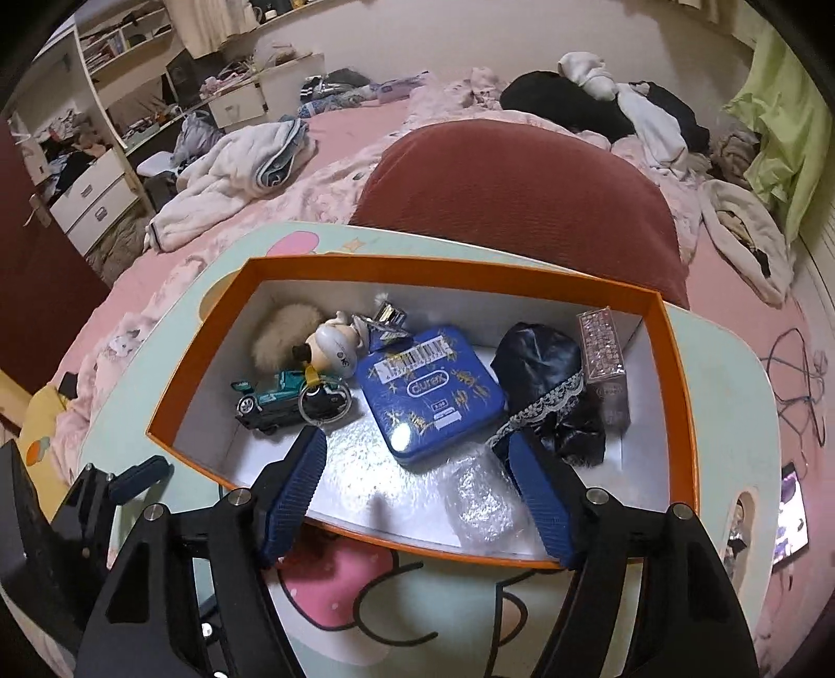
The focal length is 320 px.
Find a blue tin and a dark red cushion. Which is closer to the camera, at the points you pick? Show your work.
Blue tin: pixel (431, 391), depth ≈ 16.1 cm
Dark red cushion: pixel (517, 209), depth ≈ 23.7 cm
Compare the depths: 16.1 < 23.7
Closer to the camera: blue tin
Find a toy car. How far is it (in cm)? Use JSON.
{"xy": [272, 402], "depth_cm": 16.3}
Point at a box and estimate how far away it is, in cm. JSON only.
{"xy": [188, 365], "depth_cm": 13.7}
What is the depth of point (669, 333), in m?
0.114
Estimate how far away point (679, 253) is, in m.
0.228
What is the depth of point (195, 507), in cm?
15.3
